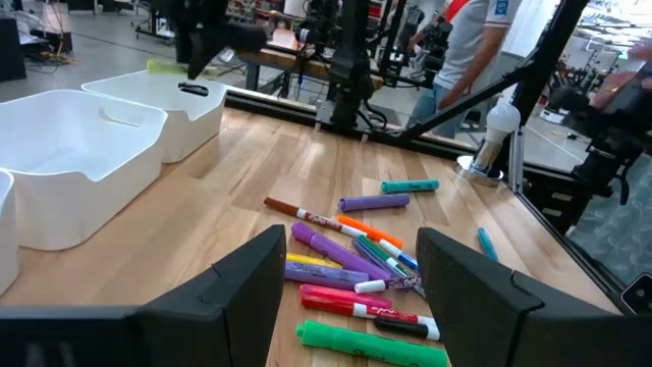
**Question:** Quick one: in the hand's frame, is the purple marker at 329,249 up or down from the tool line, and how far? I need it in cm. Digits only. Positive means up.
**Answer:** -13.0

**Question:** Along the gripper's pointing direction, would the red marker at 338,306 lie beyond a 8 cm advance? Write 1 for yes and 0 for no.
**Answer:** 1

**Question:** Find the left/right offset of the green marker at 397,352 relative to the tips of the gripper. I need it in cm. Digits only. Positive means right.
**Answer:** 4.4

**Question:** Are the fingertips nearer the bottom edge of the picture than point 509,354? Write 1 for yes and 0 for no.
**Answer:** 0

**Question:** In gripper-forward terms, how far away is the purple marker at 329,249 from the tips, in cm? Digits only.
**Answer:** 21.5

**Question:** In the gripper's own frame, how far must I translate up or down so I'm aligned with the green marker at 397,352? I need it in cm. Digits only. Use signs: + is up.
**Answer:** -15.2

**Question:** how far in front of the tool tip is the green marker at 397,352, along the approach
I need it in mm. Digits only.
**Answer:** 99

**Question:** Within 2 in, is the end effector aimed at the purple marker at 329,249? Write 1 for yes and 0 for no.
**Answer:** 0

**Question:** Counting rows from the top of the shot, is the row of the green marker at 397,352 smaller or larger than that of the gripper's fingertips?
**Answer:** larger

